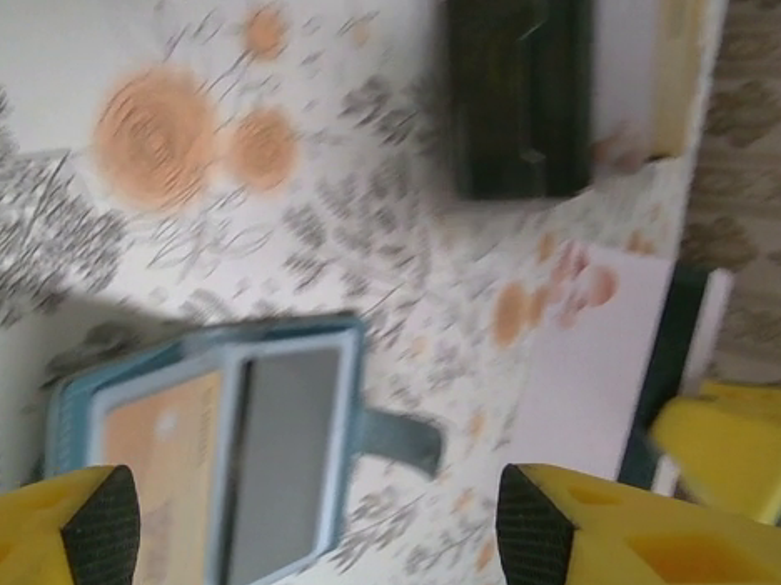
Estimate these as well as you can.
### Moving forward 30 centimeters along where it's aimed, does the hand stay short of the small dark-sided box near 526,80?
No

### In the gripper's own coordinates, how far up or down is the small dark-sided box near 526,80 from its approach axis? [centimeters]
2.1 centimeters up

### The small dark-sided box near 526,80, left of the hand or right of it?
Right

